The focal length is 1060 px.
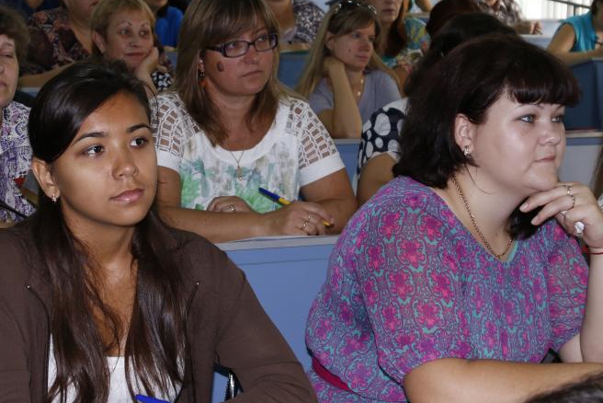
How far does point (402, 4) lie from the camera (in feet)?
16.0

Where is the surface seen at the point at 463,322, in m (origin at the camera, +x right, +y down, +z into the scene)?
(0.23, 0.17, 1.49)

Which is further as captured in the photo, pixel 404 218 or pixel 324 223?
pixel 324 223

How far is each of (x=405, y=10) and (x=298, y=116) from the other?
2.84 m

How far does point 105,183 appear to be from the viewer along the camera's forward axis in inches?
63.4

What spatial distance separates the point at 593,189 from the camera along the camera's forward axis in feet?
7.74

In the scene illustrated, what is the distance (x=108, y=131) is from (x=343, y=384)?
54cm

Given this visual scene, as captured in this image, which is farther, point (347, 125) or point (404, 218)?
point (347, 125)

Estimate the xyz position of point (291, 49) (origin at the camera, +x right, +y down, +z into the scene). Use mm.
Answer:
(-45, -712, 4949)

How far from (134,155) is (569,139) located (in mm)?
2073

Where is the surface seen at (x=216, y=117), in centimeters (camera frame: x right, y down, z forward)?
(-21, -21, 260)

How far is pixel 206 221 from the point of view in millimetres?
2357

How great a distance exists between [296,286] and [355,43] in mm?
1915

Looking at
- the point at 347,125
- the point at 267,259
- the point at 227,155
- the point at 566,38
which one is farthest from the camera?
the point at 566,38

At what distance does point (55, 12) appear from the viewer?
4.26 metres

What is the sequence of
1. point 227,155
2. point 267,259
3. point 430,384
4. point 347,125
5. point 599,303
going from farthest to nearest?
1. point 347,125
2. point 227,155
3. point 267,259
4. point 599,303
5. point 430,384

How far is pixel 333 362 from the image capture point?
5.42 feet

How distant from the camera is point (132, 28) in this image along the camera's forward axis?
3.64 meters

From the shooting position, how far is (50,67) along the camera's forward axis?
4146mm

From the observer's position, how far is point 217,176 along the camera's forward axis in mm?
2581

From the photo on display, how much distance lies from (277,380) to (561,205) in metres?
0.50

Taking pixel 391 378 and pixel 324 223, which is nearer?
pixel 391 378

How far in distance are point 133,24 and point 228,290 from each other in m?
2.17
